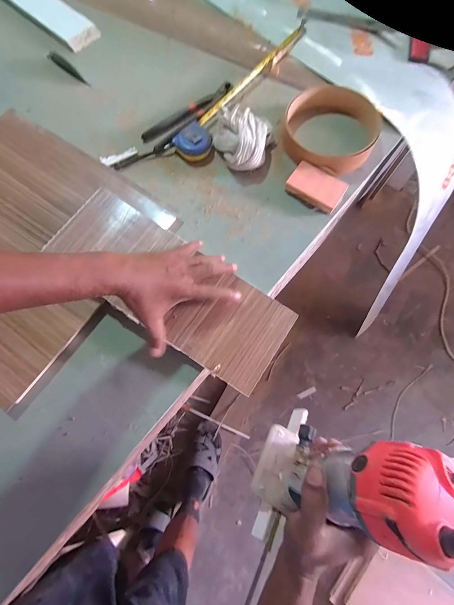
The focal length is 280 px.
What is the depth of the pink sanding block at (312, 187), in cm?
52.7
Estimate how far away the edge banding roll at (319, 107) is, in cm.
55.1
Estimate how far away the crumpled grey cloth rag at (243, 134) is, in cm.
54.3
